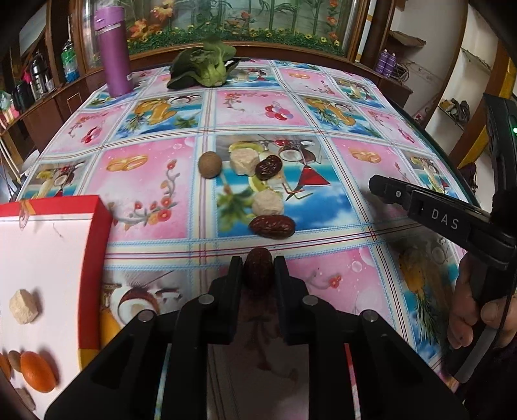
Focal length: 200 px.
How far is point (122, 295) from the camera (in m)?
0.106
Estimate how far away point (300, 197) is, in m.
0.171
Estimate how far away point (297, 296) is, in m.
0.080
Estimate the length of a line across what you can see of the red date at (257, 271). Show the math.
Real size ≈ 3.1 cm
Edge pixels: (257, 295), (259, 246)
Size in the image = √((259 − 257)² + (295 − 246)²) = 49 px
